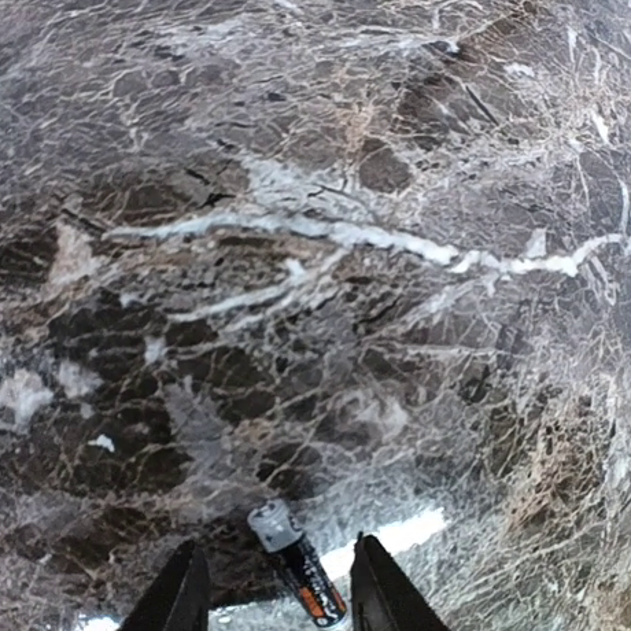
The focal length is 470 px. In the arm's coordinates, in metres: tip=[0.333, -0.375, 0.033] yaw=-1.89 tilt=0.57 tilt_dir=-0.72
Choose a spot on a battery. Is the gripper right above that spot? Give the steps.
Battery: pixel (273, 523)
Where the gripper would land: (269, 540)
Gap right in the image ≈ 0.001 m
Gap up in the image ≈ 0.003 m
Image right, in the arm's axes = (cos(yaw), sin(yaw)) = (cos(-1.89), sin(-1.89)) = (-0.314, -0.949)
Image up, in the arm's axes = (-sin(yaw), cos(yaw)) = (0.949, -0.314)
Move = gap right * image right + gap up * image up = 0.001 * (-0.314, -0.949) + 0.003 * (0.949, -0.314) = (0.003, -0.002) m
Target = tip + move = (0.333, -0.375) + (0.003, -0.002) = (0.336, -0.377) m
Length of the move = sqrt(0.003^2 + (-0.002)^2) = 0.004 m
Lined up (within 0.02 m)? 0.004 < 0.02, so yes
